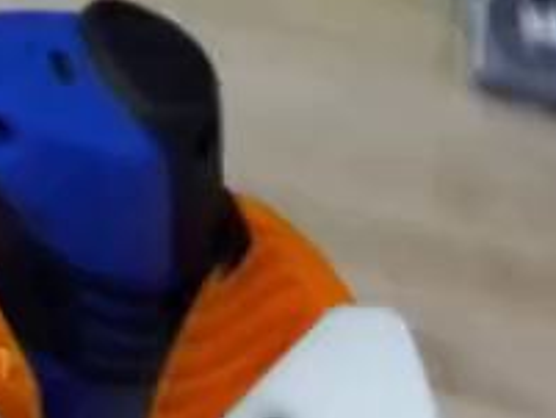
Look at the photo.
point column 272, row 267 depth: 0.18 m
point column 479, row 336 depth: 0.52 m
point column 466, row 328 depth: 0.52 m
point column 479, row 23 depth: 0.56 m
point column 197, row 150 depth: 0.17 m
point column 468, row 211 depth: 0.55 m
point column 242, row 336 depth value: 0.17 m
